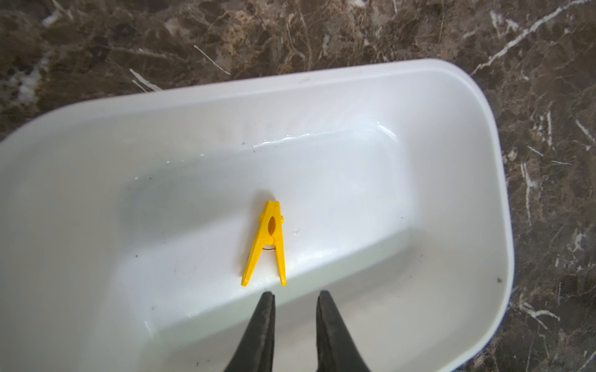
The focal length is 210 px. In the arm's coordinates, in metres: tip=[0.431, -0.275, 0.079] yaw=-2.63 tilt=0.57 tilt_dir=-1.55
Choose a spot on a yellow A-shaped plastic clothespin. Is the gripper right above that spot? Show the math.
Yellow A-shaped plastic clothespin: at (268, 235)
Spot straight below the gripper: (271, 262)
Error right in the image ≈ -0.006 m
Error up in the image ≈ 0.020 m
Image right, in the arm's axes = (cos(yaw), sin(yaw)) = (cos(-2.63), sin(-2.63)) = (-0.872, -0.490)
Image up, in the arm's axes = (-sin(yaw), cos(yaw)) = (0.490, -0.872)
Move = error right × image right + error up × image up = -0.006 × (-0.872, -0.490) + 0.020 × (0.490, -0.872) = (0.015, -0.015) m
Goal = tip + move = (0.431, -0.275) + (0.015, -0.015) = (0.446, -0.290) m
Distance to move = √(0.015² + (-0.015)²) = 0.021 m
Lined up (within 0.02 m)? 0.021 ≥ 0.02, so no
